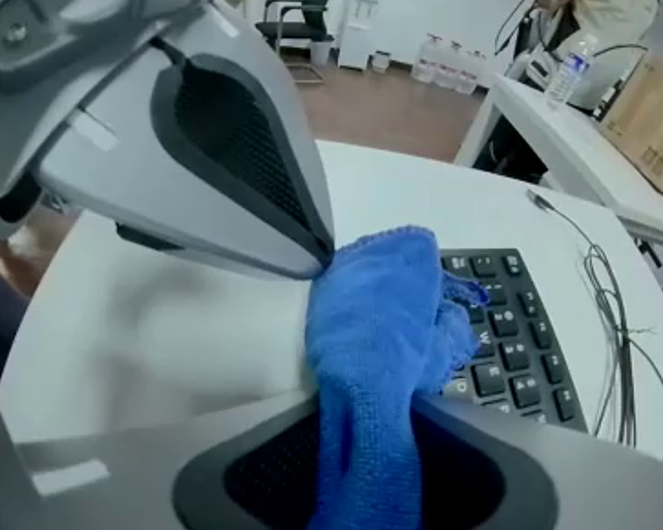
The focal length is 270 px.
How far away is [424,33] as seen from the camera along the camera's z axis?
232.3cm

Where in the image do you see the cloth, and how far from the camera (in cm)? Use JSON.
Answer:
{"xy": [373, 318], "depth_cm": 10.2}

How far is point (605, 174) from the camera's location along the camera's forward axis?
0.36m

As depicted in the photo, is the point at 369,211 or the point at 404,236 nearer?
the point at 404,236

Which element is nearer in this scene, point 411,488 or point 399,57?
point 411,488

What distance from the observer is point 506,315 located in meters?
0.13

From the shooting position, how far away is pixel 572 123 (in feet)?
1.70

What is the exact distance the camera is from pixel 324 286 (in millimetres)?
124

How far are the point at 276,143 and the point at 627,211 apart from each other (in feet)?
1.88

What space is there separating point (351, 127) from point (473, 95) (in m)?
2.15

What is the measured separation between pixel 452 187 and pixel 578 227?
0.486 ft

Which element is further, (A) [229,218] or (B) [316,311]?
(B) [316,311]

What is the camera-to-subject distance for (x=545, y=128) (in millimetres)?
466

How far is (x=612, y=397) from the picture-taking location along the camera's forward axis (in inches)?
5.03

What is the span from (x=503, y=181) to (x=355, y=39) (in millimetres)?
3033

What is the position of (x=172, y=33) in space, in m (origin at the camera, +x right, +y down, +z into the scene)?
(-0.052, -0.071, 0.066)

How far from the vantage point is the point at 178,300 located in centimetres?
15.1

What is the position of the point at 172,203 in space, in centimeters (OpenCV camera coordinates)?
(-4.5, -1.7, 7.3)
